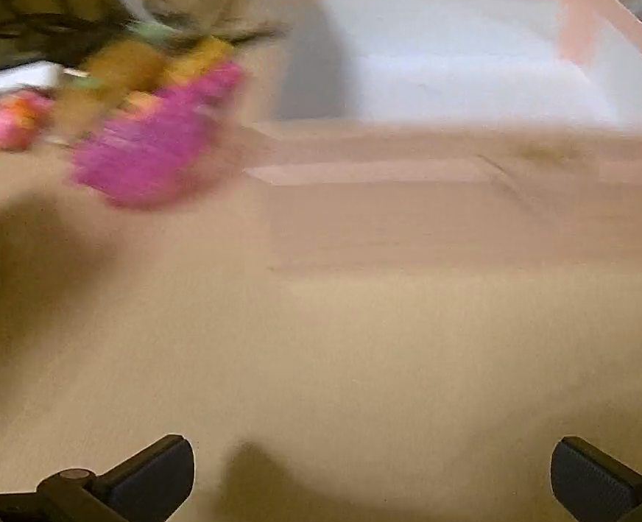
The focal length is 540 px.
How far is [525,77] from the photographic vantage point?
329 mm

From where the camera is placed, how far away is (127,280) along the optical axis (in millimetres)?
232

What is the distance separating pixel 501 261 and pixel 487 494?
100 mm

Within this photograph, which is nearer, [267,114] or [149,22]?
[267,114]

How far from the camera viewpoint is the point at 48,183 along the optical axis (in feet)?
0.968

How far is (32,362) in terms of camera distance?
20.5 cm

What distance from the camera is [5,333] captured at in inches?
8.58

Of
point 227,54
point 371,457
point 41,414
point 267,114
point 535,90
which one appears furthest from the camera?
point 227,54

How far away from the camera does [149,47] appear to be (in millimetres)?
324

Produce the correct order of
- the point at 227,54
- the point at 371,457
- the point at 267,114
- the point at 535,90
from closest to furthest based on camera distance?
the point at 371,457
the point at 267,114
the point at 535,90
the point at 227,54

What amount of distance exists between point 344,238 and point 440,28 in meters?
0.189

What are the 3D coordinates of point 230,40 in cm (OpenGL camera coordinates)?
(-6.9, 16.5, -38.9)

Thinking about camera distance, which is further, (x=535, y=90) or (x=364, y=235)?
(x=535, y=90)

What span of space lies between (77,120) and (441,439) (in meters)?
0.266

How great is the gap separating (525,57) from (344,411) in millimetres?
280

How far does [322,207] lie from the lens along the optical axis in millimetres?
214

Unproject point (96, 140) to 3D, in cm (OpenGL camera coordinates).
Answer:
(-10.0, 5.5, -22.9)

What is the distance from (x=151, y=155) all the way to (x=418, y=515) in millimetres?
185

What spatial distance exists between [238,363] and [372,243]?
7.5 centimetres

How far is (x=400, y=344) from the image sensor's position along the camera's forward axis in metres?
0.196

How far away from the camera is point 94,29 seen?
385mm

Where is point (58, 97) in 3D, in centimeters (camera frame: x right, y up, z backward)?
(-16.6, 10.6, -31.3)

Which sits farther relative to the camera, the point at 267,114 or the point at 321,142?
the point at 267,114
